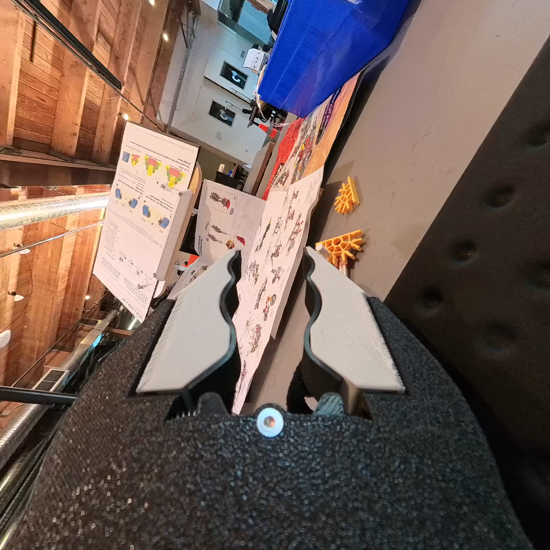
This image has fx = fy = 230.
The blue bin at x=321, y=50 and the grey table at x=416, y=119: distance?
Close to 7.4 in.
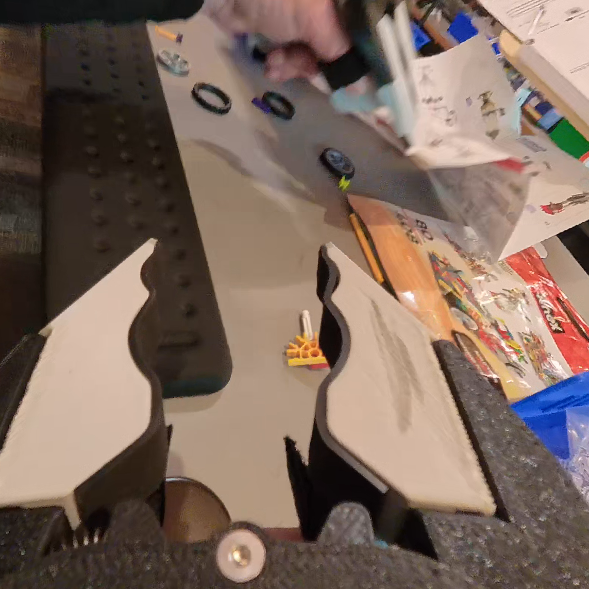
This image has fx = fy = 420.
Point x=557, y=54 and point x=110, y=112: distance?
Close to 22.7 in.
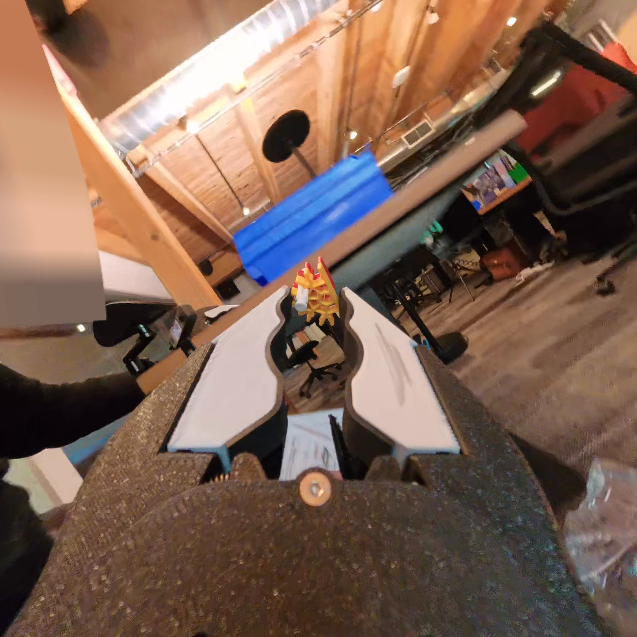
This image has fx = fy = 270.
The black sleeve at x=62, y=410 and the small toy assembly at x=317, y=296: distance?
Close to 23.3 in.
